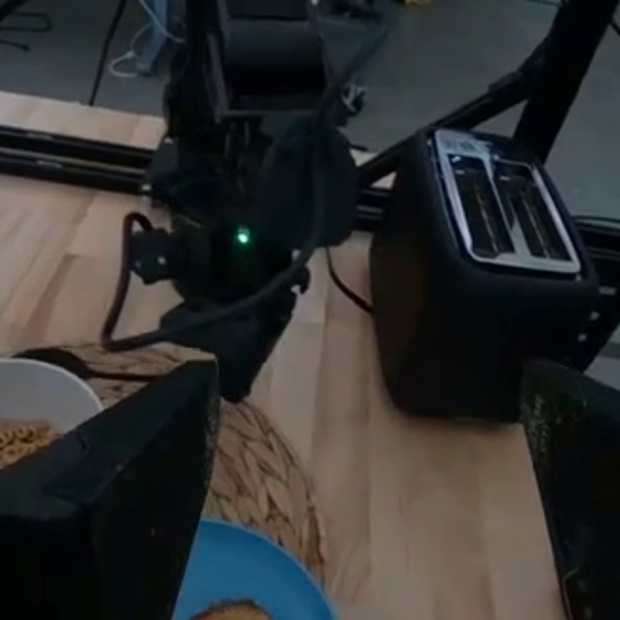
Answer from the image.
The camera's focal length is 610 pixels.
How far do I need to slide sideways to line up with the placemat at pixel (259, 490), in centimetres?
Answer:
6.3 centimetres to the left
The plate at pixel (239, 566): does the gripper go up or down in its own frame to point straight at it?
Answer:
down
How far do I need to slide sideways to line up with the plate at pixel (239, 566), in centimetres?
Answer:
7.0 centimetres to the left
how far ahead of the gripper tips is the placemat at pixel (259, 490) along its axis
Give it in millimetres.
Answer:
approx. 301 millimetres
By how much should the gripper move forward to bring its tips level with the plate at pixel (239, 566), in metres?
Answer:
approx. 0.229 metres
